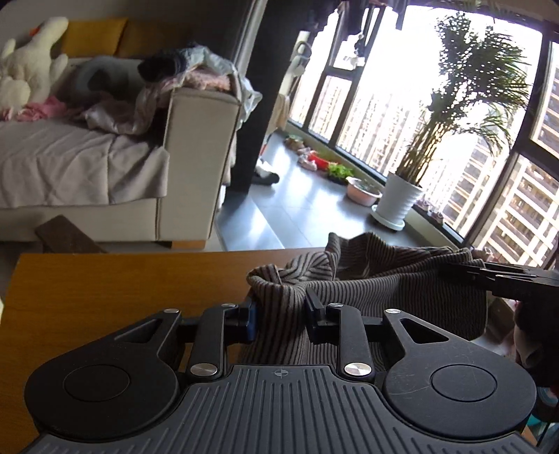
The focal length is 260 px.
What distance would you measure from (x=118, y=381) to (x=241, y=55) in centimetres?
131.8

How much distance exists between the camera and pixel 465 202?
1708mm

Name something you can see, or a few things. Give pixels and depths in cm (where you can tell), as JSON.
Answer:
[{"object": "potted palm", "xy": [402, 203], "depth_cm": 185.1}, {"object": "grey striped knit garment", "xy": [381, 286]}, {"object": "wooden table", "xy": [122, 283], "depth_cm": 24.2}]

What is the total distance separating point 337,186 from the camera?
2.504 m

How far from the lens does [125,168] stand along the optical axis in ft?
2.401

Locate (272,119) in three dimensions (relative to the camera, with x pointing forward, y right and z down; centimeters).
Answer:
(173.7, -5.1, -78.6)

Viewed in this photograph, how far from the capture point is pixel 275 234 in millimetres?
1436

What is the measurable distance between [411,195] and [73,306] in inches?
80.14

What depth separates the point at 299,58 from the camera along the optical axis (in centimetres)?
162.9

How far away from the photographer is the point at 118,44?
0.951m

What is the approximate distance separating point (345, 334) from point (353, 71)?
336.3cm

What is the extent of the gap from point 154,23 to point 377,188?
2313 mm

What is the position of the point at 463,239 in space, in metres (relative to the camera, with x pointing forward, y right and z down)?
(1.722, 1.468, 0.068)

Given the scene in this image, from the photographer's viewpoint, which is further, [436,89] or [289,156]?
[289,156]

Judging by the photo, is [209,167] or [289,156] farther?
[289,156]

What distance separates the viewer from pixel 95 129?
2.411 feet

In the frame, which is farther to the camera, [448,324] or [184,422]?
[448,324]

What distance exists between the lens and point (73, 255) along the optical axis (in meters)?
0.240
